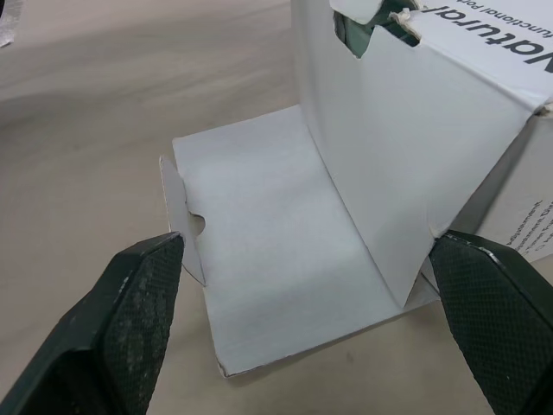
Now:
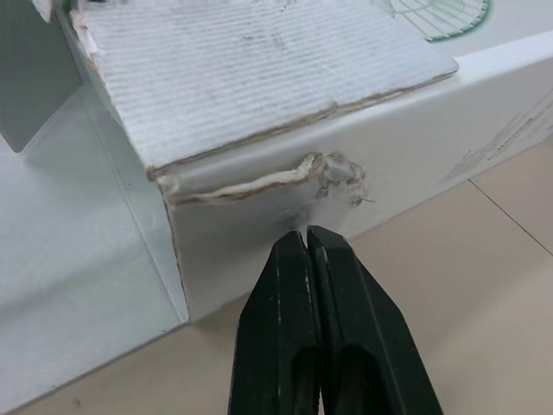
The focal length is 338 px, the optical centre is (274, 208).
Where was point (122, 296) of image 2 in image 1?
[356, 271]
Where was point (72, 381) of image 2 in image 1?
[324, 339]
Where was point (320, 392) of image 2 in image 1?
on the gripper
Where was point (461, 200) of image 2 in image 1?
out of view
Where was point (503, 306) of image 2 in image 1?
out of view
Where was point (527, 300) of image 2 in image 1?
out of view
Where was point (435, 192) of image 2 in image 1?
out of view
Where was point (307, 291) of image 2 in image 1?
on the gripper
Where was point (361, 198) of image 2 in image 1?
out of view
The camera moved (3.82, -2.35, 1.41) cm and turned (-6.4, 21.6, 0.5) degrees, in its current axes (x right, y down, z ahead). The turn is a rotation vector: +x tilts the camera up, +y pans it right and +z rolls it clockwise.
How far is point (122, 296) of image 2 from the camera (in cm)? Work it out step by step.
Match in image 1: (356, 271)
Lens distortion: small
Corrected for the turn = (356, 271) rotated by (6.4, -21.6, -0.5) degrees = (227, 231)
Shift in x = 227 - 122 = 105 px
Pixels from centre = 227 - 274 = -47 px
Depth = (focal length * move right - pixels from centre * move ahead) / shift = (338 * 3.82 - (-47) * 1.41) / 105 = (1291.16 - (-66.27)) / 105 = 1357.43 / 105 = 12.9 cm
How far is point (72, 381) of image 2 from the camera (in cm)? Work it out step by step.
Match in image 1: (324, 339)
Lens distortion: small
Corrected for the turn = (324, 339) rotated by (6.4, -21.6, -0.5) degrees = (196, 299)
Shift in x = 196 - 72 = 124 px
Pixels from centre = 196 - 274 = -78 px
Depth = (focal length * move right - pixels from centre * move ahead) / shift = (338 * 3.82 - (-78) * 1.41) / 124 = (1291.16 - (-109.98)) / 124 = 1401.14 / 124 = 11.3 cm
